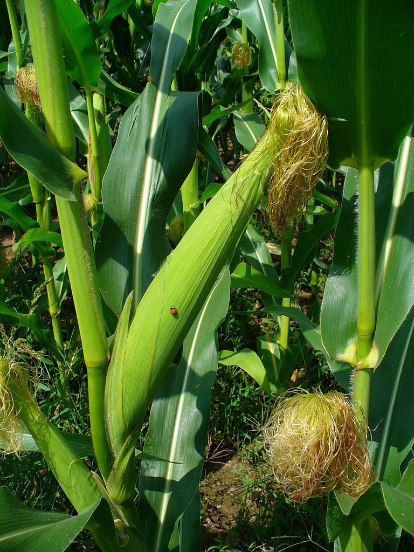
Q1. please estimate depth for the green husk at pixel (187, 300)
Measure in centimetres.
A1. 45.3

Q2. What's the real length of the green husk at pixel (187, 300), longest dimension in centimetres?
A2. 26.9

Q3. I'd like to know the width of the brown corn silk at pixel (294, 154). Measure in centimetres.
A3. 3.7

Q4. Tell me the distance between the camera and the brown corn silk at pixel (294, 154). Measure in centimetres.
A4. 43.2

